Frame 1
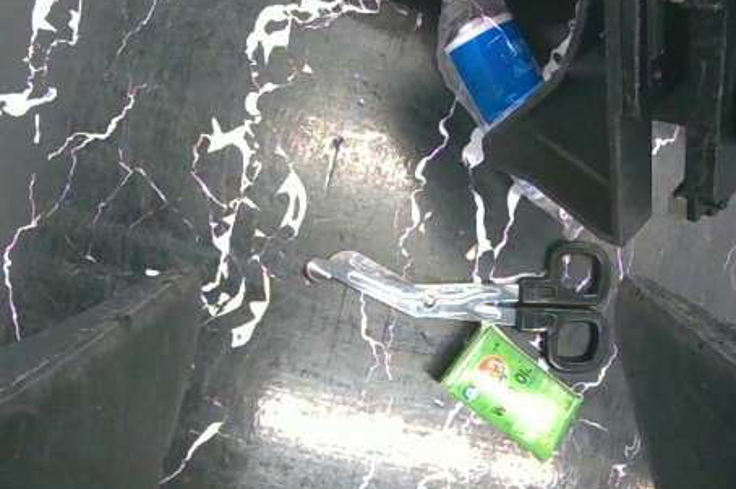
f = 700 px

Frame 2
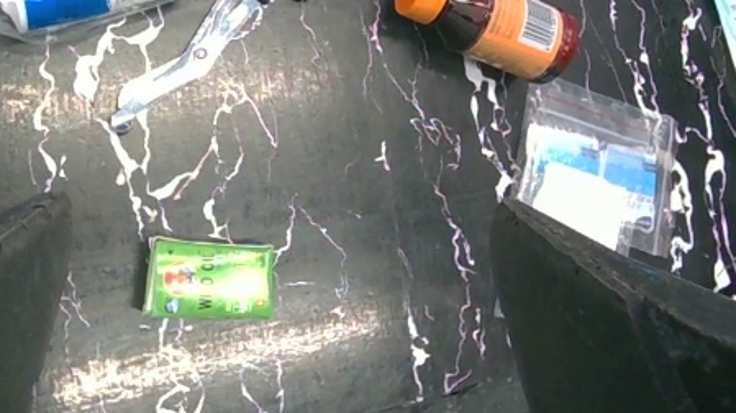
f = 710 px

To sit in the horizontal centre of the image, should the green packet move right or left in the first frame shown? left
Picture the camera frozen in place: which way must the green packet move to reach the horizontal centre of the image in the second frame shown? right
